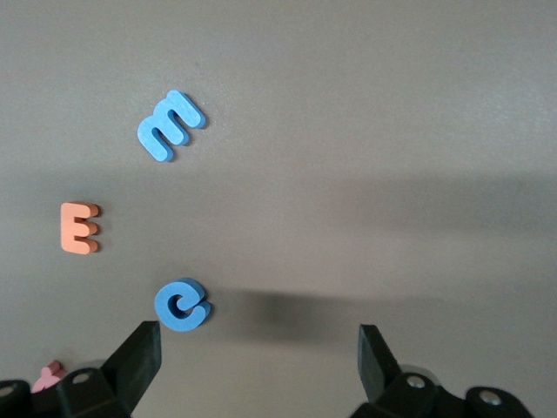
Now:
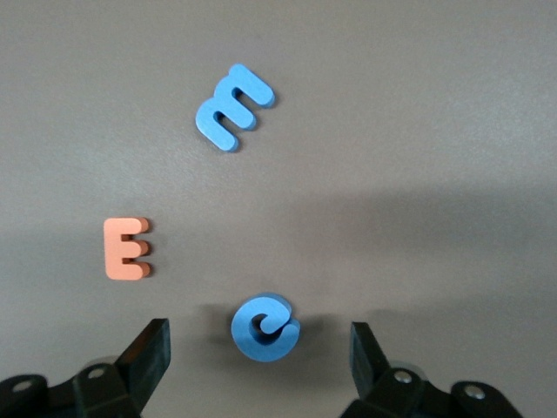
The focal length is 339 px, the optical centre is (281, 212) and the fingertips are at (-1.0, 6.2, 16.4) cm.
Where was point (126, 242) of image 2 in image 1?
[78, 223]
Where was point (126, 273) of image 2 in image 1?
[77, 247]
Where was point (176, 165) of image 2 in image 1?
[120, 167]
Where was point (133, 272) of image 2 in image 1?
[83, 247]
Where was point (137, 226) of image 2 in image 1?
[87, 212]
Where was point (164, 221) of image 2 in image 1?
[111, 209]
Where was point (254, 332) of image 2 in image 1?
[171, 307]
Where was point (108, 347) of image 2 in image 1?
[62, 304]
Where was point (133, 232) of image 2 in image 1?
[84, 216]
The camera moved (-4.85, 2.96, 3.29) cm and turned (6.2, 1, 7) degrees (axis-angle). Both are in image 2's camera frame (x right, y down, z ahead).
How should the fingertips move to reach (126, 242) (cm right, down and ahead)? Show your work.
Same point in image 1: (78, 223)
Lens distortion: small
Without the rotation = (78, 223) rotated by (-6.2, -1, -7) degrees = (72, 286)
Shift in x = 72 - 126 = -54 px
Pixels from centre = 72 - 281 = -209 px
Depth = (focal length * move right - pixels from centre * move ahead) / shift = (339 * (-4.85) - (-209) * 3.29) / (-54) = (-1644.15 - (-687.61)) / (-54) = -956.54 / (-54) = 17.7 cm
Right of the camera = (x - centre x) * depth / focal length = (126 - 281) * 17.7 / 339 = -8.1 cm
Down from the camera = (y - centre y) * depth / focal length = (242 - 212) * 17.7 / 339 = 1.6 cm
From the fingertips = (right, down, depth) - fingertips = (-8.1, 1.6, 17.7) - (-1.0, 6.2, 16.4) = (-7.1, -4.6, 1.3) cm
If I closed now, would that point be between the fingertips? no
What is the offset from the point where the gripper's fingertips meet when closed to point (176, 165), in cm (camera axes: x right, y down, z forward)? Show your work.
Same point in image 1: (120, 167)
Lens distortion: small
Without the rotation = (120, 167) rotated by (-6.2, -1, -7) degrees = (112, 224)
Shift in x = 112 - 176 = -64 px
Pixels from centre = 112 - 281 = -169 px
Depth = (focal length * move right - pixels from centre * move ahead) / shift = (339 * (-4.85) - (-169) * 3.29) / (-64) = (-1644.15 - (-556.01)) / (-64) = -1088.14 / (-64) = 17.0 cm
Right of the camera = (x - centre x) * depth / focal length = (176 - 281) * 17.0 / 339 = -5.3 cm
Down from the camera = (y - centre y) * depth / focal length = (165 - 212) * 17.0 / 339 = -2.4 cm
From the fingertips = (right, down, depth) - fingertips = (-5.3, -2.4, 17.0) - (-1.0, 6.2, 16.4) = (-4.3, -8.6, 0.6) cm
If I closed now, would that point be between the fingertips? no
